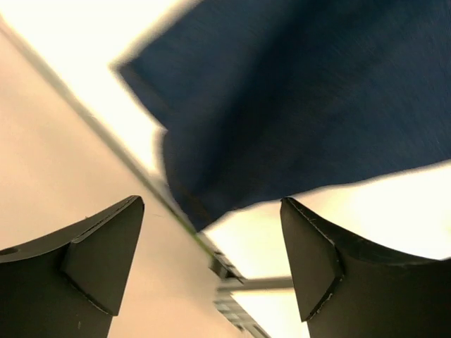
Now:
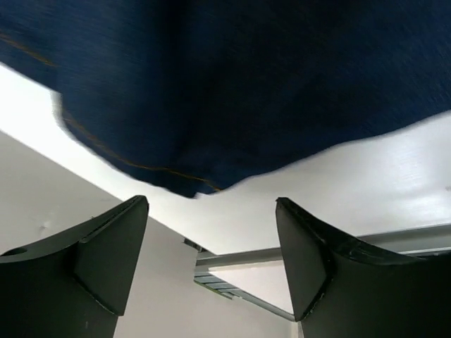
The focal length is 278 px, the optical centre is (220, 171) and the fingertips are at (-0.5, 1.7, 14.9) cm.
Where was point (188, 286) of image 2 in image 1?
[205, 312]
